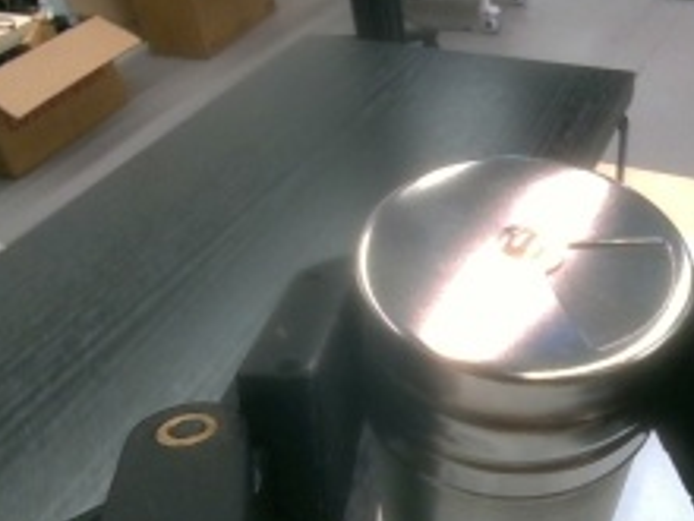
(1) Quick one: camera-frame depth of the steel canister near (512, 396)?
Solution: Around 2.7 inches.
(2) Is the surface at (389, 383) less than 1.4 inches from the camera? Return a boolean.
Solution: False
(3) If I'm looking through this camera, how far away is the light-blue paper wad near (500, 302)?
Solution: I can't answer that: there isn't a light-blue paper wad in the photo.
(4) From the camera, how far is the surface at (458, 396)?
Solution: It's 2.8 inches away.
